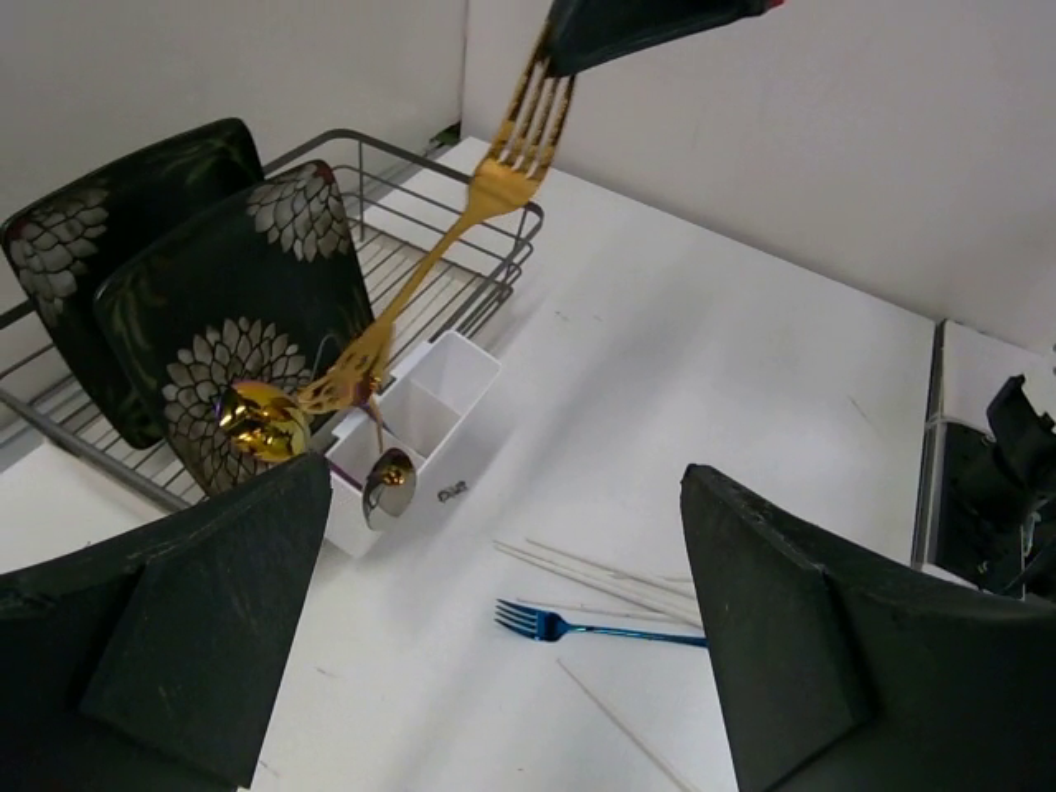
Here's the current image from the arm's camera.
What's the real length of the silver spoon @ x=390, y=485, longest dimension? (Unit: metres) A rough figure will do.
0.04 m
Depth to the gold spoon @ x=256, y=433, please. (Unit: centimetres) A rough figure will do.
32 cm
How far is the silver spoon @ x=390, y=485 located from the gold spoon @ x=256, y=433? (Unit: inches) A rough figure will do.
3 in
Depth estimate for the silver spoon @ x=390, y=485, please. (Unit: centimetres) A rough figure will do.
33 cm
